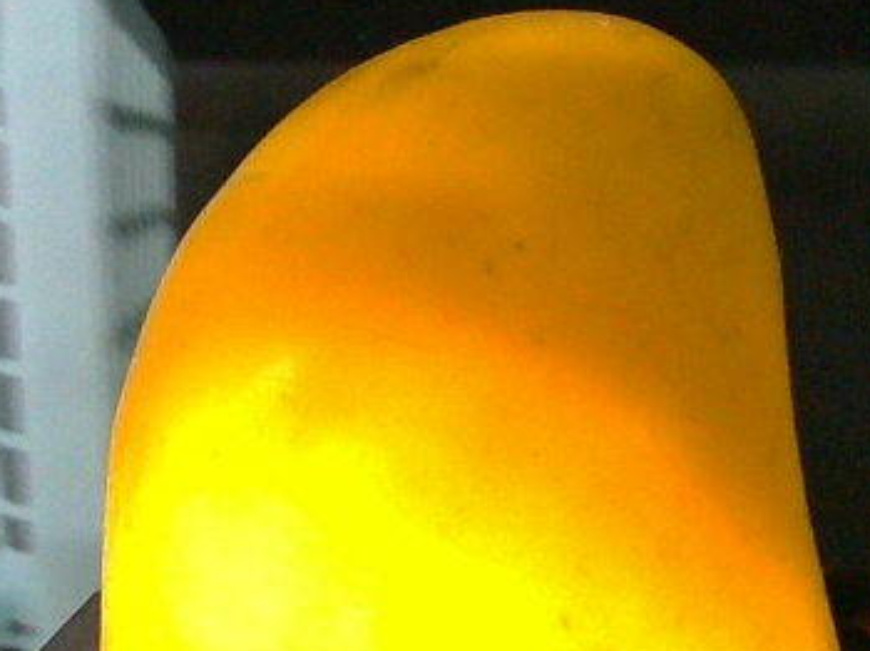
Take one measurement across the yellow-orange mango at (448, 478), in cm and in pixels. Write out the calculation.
Actual size ~ 5.1 cm
Endpoints: (108, 478), (801, 478)
Size in the image = 801 - 108 = 693 px
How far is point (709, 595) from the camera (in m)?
0.065
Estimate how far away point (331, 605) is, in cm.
6.4
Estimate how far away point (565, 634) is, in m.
0.064
